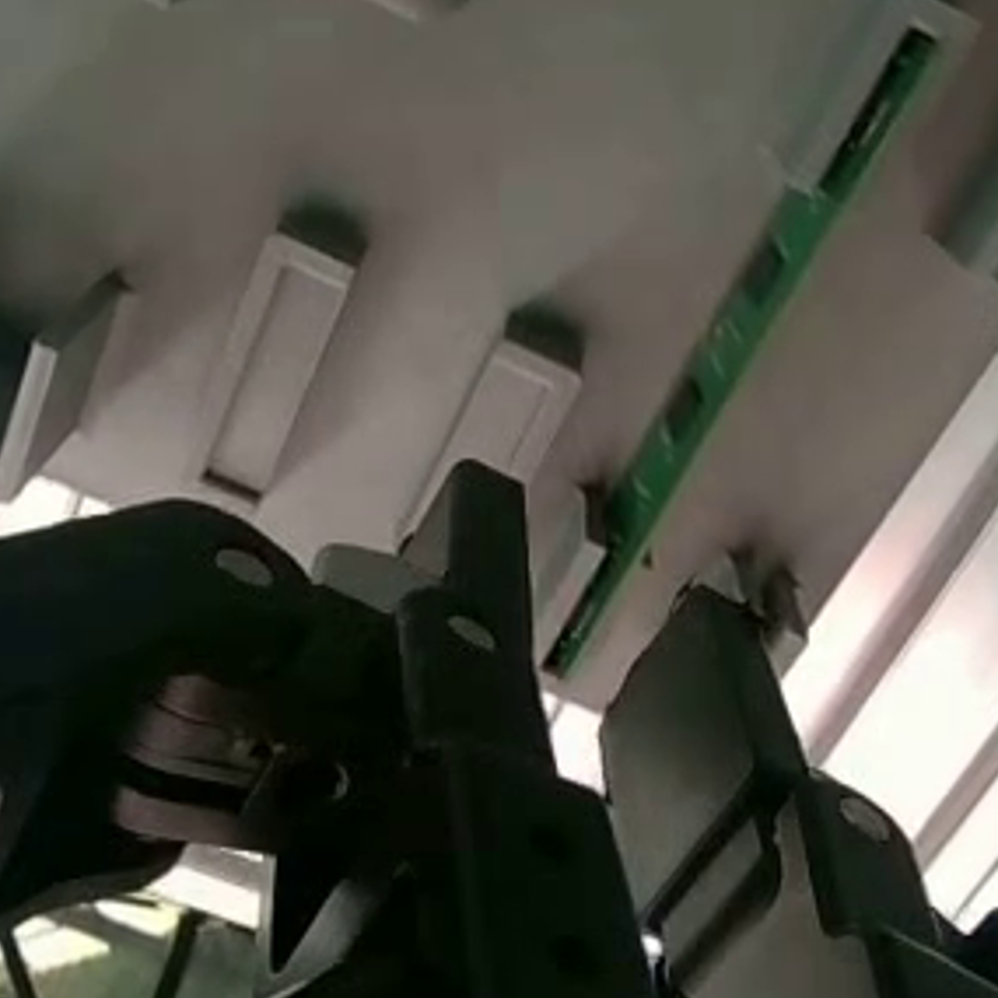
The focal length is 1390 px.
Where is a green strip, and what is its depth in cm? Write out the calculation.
Position in the image: (800, 225)
Opposite edges: (574, 610), (918, 32)
Size in the image = √((918 - 574)² + (610 - 32)²) = 673 px
Actual size ≈ 12.1 cm
Depth = focal length · actual size / size in the image = 1390 · 12.1 / 673 = 25.0 cm
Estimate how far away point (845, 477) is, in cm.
28.7
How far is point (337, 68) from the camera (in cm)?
24.9
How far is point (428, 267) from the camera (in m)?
0.267
